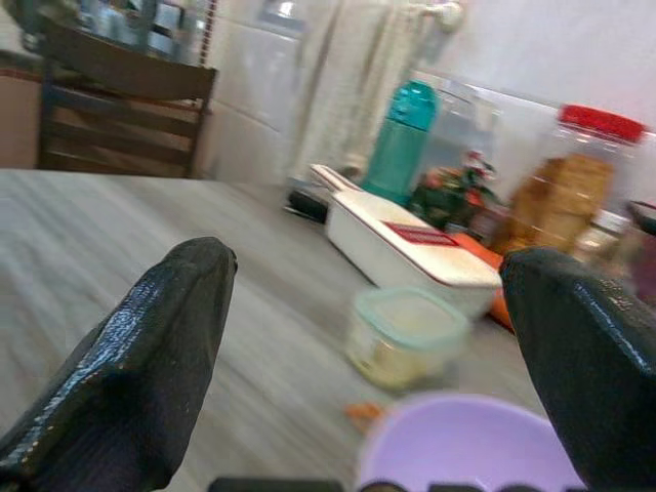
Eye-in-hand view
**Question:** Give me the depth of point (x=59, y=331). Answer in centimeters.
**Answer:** Looking through the camera, point (x=59, y=331) is about 24.6 cm away.

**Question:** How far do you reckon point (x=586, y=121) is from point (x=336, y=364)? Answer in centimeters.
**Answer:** Point (x=586, y=121) and point (x=336, y=364) sit about 48.5 cm from each other.

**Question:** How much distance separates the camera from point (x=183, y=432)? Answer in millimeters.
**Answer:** Point (x=183, y=432) has a depth from the camera of 74 mm.

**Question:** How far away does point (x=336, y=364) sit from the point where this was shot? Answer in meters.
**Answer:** The estimated depth of point (x=336, y=364) from the camera is 0.303 m.

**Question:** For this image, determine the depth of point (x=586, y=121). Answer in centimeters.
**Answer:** Along the camera's viewing axis, point (x=586, y=121) is 55.0 cm out.

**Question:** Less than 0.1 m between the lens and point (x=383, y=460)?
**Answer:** No.

